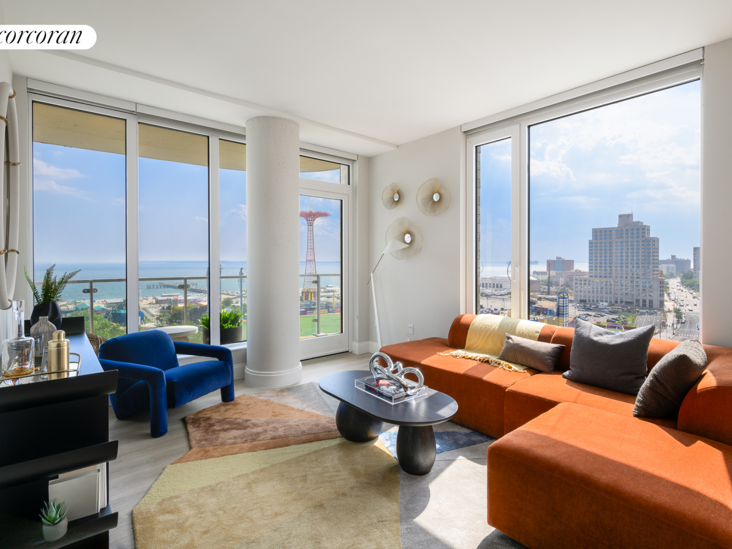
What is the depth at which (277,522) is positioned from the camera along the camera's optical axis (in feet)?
6.17

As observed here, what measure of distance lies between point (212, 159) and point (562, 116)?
3477 mm

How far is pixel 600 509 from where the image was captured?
148 cm

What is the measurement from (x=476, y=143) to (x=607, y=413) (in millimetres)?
3024

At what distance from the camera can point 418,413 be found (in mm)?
2217

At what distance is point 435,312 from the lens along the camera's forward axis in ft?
14.9

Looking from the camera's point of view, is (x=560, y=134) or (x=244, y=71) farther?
(x=560, y=134)

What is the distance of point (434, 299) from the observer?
179 inches

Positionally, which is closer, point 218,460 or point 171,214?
point 218,460

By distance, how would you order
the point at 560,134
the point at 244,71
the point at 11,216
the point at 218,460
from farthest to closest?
the point at 560,134 > the point at 244,71 > the point at 218,460 > the point at 11,216

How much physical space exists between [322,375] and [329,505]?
2.29 meters

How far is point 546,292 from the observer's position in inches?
145

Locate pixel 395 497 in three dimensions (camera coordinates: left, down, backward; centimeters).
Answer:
(-16, 120, -209)

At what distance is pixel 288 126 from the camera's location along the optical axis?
3955 mm

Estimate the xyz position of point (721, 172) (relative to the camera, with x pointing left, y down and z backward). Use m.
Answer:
(-2.44, -0.70, -2.63)

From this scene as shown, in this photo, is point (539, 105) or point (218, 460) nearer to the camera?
point (218, 460)

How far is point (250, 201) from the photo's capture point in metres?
3.94

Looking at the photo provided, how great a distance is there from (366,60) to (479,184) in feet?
6.43

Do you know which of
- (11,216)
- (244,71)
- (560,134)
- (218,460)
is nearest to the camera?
(11,216)

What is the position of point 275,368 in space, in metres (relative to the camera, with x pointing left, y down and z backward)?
(0.92, 0.96, -3.97)

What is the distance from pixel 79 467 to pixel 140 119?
324 cm

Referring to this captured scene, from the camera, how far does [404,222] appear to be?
188 inches

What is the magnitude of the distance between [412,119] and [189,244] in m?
2.65
